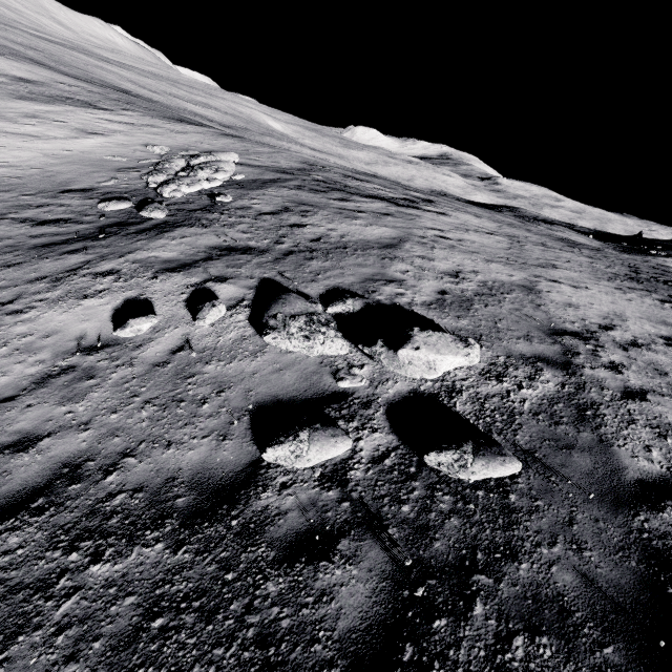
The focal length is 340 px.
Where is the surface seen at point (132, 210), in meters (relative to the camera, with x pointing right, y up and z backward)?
(-6.68, 4.13, -11.05)

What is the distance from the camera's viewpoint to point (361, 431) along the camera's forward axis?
4676mm

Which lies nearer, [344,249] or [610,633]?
[610,633]

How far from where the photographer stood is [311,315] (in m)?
6.27

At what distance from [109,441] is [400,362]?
4.27m

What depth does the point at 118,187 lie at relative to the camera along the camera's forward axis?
1272 centimetres

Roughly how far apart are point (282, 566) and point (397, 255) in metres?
8.08

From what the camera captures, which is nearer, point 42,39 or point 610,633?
point 610,633

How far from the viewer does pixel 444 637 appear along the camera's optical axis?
2.88m

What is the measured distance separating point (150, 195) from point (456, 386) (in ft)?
40.7

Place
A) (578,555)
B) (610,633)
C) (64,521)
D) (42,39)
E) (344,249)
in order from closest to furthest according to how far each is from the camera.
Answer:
1. (610,633)
2. (578,555)
3. (64,521)
4. (344,249)
5. (42,39)

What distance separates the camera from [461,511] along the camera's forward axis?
382cm

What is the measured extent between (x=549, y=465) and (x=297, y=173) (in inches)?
653

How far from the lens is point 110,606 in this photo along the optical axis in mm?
3109

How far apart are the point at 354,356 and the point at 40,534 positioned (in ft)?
14.7

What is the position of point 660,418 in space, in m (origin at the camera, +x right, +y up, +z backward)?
(5.20, -1.32, -5.38)

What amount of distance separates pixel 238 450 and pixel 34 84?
32.1 metres

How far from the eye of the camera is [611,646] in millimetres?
2820

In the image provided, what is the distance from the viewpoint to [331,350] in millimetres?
5734

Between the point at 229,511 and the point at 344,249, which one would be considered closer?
the point at 229,511

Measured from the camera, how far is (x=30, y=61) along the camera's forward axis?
4150 cm

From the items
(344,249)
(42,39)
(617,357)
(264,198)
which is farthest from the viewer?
(42,39)

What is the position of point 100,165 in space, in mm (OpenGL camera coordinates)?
(-10189, 7375, -14523)
